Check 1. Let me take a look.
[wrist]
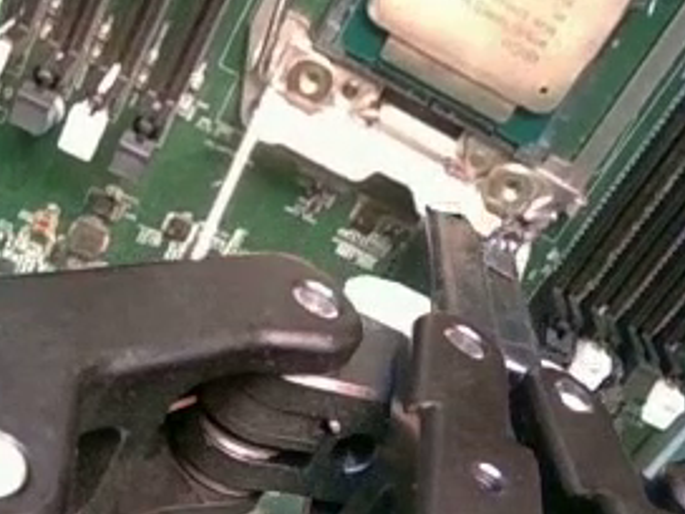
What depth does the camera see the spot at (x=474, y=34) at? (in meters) About 0.189 m.
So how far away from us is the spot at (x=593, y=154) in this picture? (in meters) Approximately 0.207 m.
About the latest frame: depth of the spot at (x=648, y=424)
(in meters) Approximately 0.240 m.
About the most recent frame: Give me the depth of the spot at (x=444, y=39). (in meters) The camera is 0.190 m from the spot at (x=444, y=39).
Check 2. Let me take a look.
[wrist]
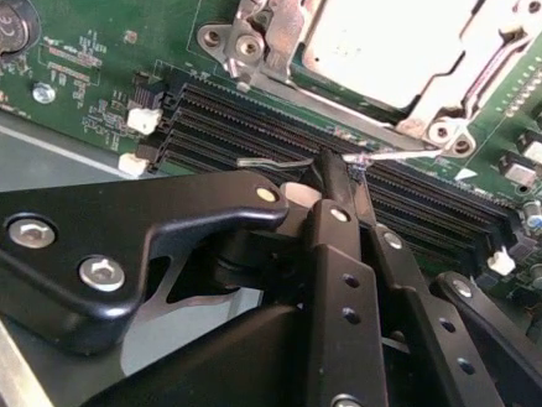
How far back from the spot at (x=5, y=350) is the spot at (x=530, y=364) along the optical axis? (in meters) 0.025 m.
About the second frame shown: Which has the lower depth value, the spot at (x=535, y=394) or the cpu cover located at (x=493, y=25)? Closer: the spot at (x=535, y=394)
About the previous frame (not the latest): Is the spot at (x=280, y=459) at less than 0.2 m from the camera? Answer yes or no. yes
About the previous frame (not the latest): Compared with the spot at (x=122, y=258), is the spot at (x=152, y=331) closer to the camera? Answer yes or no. yes
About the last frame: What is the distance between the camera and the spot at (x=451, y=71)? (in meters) I'd say 0.148 m.
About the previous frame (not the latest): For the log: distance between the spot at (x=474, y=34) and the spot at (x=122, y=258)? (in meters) 0.091 m
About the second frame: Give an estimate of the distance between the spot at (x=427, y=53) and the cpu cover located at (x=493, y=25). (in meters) Roughly 0.019 m in a straight line.
